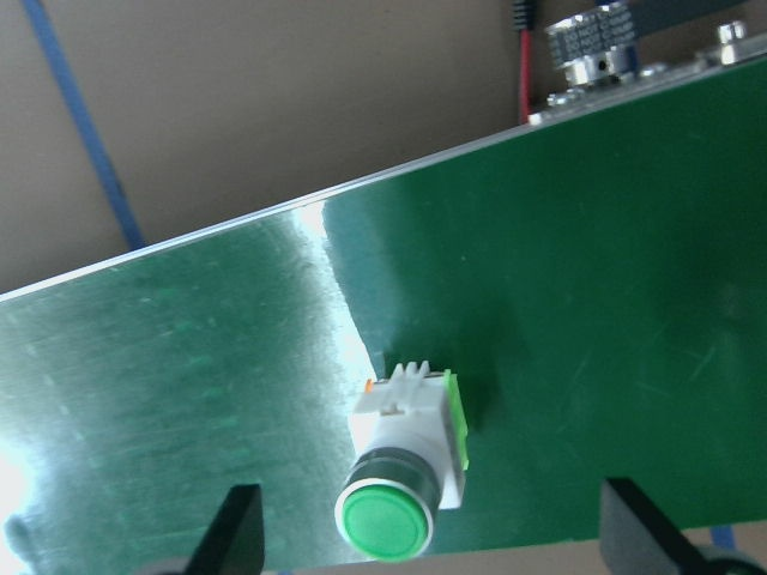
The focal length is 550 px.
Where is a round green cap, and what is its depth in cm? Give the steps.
Location: (385, 521)
Endpoints: (343, 523), (427, 523)
Span in the image = 427 - 343 = 84 px
Actual span ≈ 2.7 cm
Distance = focal length × actual span / span in the image = 550 × 2.7 / 84 = 17.7 cm
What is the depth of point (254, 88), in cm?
25.5
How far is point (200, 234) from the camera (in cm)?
21.1
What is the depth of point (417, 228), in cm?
18.8
